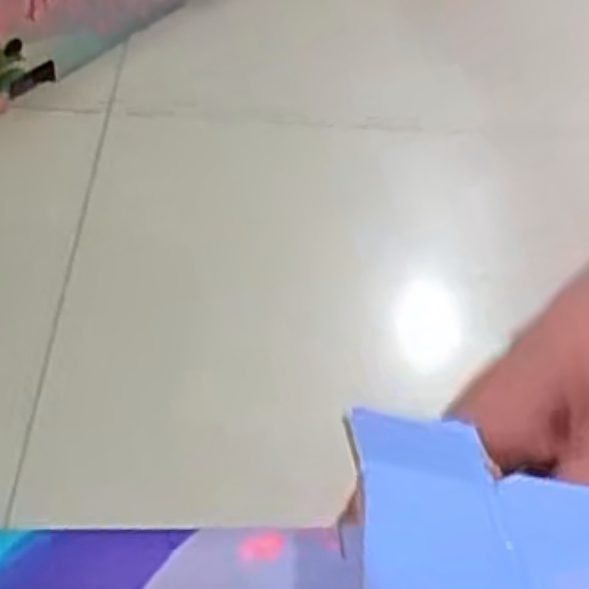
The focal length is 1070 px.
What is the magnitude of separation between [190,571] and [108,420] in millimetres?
285

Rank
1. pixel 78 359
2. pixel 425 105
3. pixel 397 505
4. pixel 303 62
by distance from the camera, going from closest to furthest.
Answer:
pixel 397 505 < pixel 78 359 < pixel 303 62 < pixel 425 105

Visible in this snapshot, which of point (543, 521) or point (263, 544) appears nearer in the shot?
point (543, 521)

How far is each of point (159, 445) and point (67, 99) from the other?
242 mm

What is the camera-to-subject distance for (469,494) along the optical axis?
274mm

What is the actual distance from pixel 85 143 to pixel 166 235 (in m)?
0.094

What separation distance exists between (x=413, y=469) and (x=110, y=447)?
0.339 meters

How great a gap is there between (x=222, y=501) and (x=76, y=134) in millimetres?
250

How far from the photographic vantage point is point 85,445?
1.910ft

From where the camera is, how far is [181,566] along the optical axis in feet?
1.034

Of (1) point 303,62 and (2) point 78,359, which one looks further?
(1) point 303,62

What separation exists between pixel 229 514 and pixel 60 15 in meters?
0.327

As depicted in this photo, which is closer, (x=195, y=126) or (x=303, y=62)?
(x=195, y=126)

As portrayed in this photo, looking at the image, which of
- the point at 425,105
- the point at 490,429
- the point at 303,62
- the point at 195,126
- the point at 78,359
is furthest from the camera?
the point at 425,105

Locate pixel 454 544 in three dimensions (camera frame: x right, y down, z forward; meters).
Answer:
(0.037, 0.059, 0.262)

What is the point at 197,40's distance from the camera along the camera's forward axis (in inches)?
32.60

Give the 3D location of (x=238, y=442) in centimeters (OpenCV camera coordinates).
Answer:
(-3.2, 8.3, 60.9)

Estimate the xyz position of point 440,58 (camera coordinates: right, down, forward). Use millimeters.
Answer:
(153, -250, 1142)

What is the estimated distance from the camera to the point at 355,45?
1.058m

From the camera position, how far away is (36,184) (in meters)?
0.643

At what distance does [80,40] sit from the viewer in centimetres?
69.6

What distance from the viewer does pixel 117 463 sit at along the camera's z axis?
58.7 cm

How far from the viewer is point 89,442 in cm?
58.4
